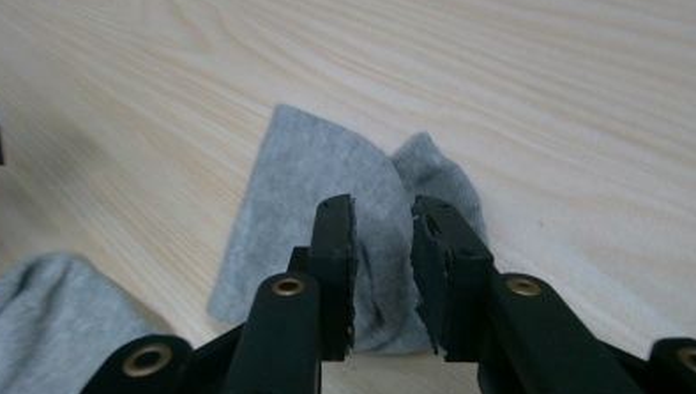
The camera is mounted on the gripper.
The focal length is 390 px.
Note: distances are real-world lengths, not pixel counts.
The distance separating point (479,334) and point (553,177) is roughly 0.095 meters.
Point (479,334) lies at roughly 0.073 meters from the camera.
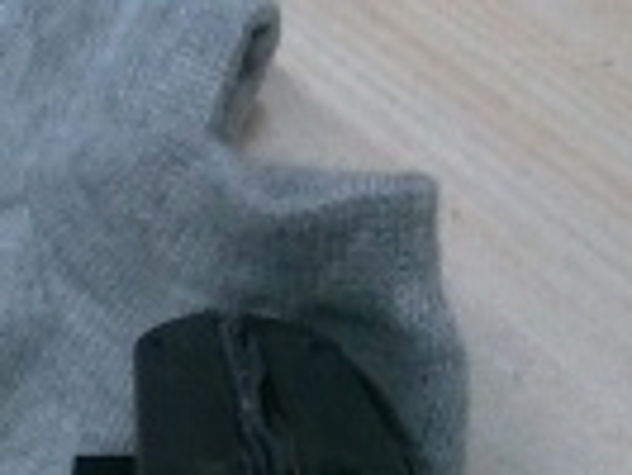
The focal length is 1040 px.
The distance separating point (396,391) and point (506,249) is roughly 0.044 meters.
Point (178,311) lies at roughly 0.103 meters from the camera.
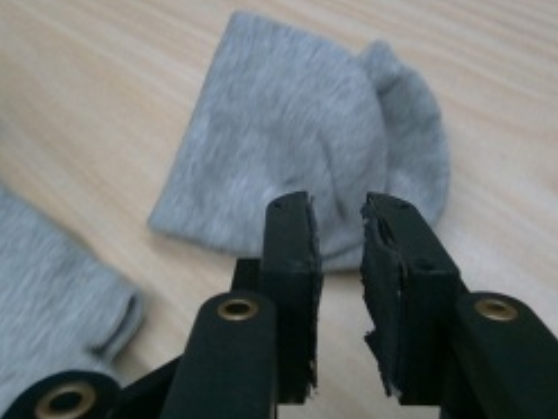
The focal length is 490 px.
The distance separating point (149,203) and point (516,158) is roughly 0.124 meters.
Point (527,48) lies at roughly 0.181 meters from the camera.
